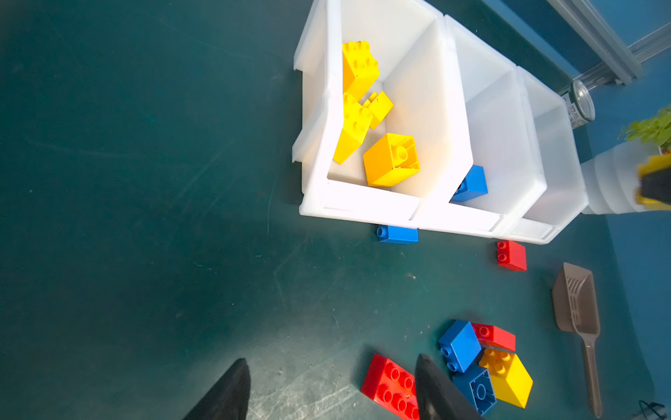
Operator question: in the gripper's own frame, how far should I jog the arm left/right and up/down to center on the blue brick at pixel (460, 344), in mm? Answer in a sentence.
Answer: In gripper coordinates, pointing the fingers straight at the blue brick at pixel (460, 344) calls for a shift of 129 millimeters to the right and 116 millimeters down.
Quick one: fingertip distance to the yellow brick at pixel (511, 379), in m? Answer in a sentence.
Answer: The separation between the fingertips and the yellow brick at pixel (511, 379) measures 0.250 meters.
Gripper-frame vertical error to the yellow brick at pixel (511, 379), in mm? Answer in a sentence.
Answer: The gripper's vertical error to the yellow brick at pixel (511, 379), expressed in its own frame, is 148 millimeters down.
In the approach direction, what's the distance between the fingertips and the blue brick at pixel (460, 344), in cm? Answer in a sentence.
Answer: Only counting the approach direction, the blue brick at pixel (460, 344) is forward of the fingertip plane by 9.7 centimeters.
